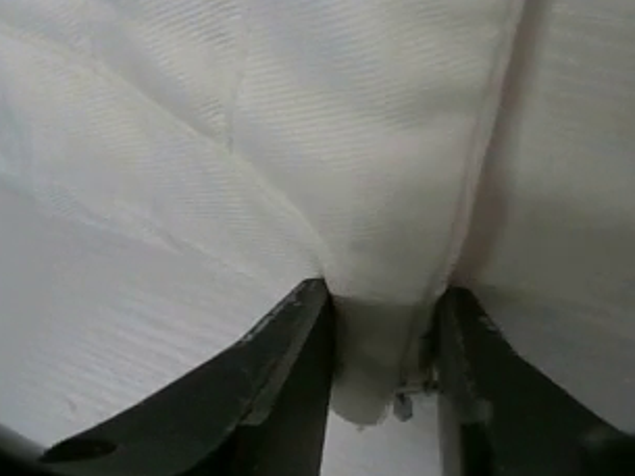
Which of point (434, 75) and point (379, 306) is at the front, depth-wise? point (434, 75)
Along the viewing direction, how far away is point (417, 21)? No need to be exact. 0.12 m
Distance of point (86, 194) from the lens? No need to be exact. 0.19 m
